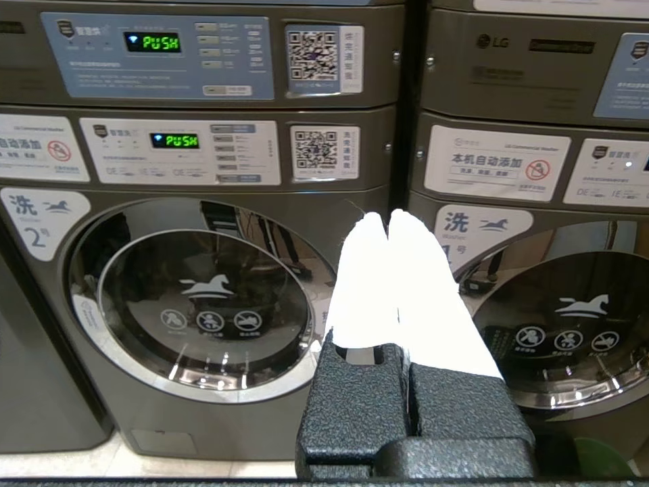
Weighing the spot at pixel x=0, y=410 against the spot at pixel x=232, y=79 for camera distance, the nearer is the spot at pixel x=232, y=79.
Weighing the spot at pixel x=151, y=93 against the spot at pixel x=145, y=431 for camera distance, the nearer is the spot at pixel x=151, y=93.
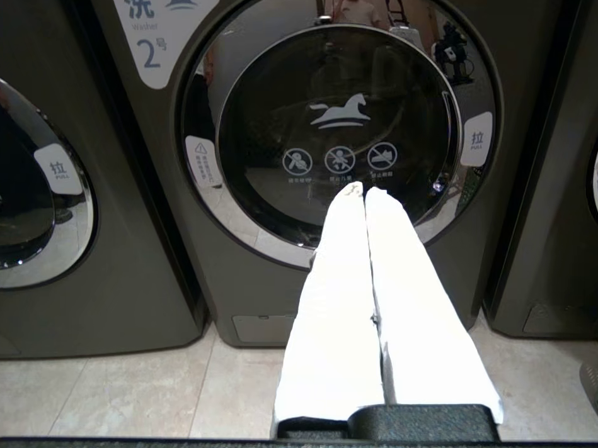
Weighing the spot at pixel x=527, y=352 against the spot at pixel x=291, y=221 for camera distance, the nearer is the spot at pixel x=291, y=221.
Weighing the spot at pixel x=232, y=340 against the spot at pixel x=157, y=141 for camera distance, the nearer is the spot at pixel x=157, y=141.
